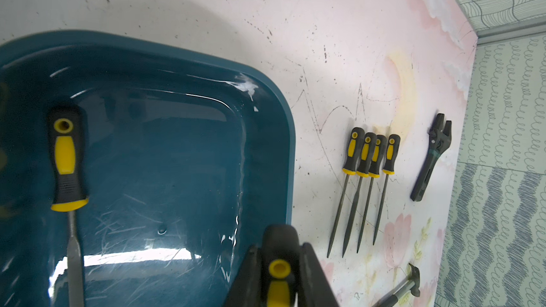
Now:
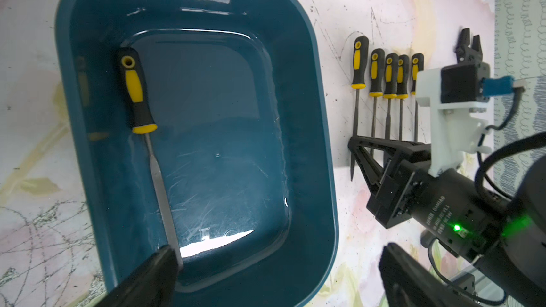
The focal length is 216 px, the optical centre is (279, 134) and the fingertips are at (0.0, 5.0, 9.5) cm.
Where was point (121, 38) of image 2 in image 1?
[64, 93]
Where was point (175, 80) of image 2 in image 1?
[127, 143]
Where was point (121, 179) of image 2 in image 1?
[22, 266]
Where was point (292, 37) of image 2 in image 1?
[271, 132]
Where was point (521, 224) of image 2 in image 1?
out of view
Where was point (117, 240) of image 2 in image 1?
out of view
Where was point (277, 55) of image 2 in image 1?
[255, 129]
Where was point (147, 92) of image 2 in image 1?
[83, 160]
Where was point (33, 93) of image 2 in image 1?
out of view
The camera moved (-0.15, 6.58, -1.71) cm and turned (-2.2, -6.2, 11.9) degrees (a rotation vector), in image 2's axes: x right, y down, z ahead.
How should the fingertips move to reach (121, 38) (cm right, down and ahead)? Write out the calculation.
Match in image 1: (64, 93)
Lens distortion: small
Without the rotation = (64, 93) rotated by (2.2, 6.2, -11.9) degrees = (101, 128)
Disparity in y = 128 - 38 = 90 px
Pixels from centre = 128 - 134 = -6 px
Depth = (focal length * move down - pixels from centre * move ahead) / disparity = (216 * 6.58 - (-6) * (-1.71)) / 90 = (1421.28 - 10.26) / 90 = 1411.02 / 90 = 15.7 cm
Right of the camera: about -11.5 cm
Down from the camera: about -6.5 cm
From the fingertips = (right, down, depth) - fingertips = (-11.5, -6.5, 15.7) - (0.0, 5.0, 9.5) = (-11.5, -11.5, 6.2) cm
Between the fingers? no
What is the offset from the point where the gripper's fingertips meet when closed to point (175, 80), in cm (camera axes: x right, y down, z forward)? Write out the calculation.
Match in image 1: (127, 143)
Lens distortion: small
Without the rotation = (127, 143) rotated by (2.2, 6.2, -11.9) degrees = (164, 161)
Disparity in y = 161 - 80 = 81 px
Pixels from centre = 161 - 134 = 27 px
Depth = (focal length * move down - pixels from centre * move ahead) / disparity = (216 * 6.58 - 27 * (-1.71)) / 81 = (1421.28 - (-46.17)) / 81 = 1467.45 / 81 = 18.1 cm
Right of the camera: about -8.7 cm
Down from the camera: about -4.3 cm
From the fingertips = (right, down, depth) - fingertips = (-8.7, -4.3, 18.1) - (0.0, 5.0, 9.5) = (-8.7, -9.3, 8.6) cm
Between the fingers? no
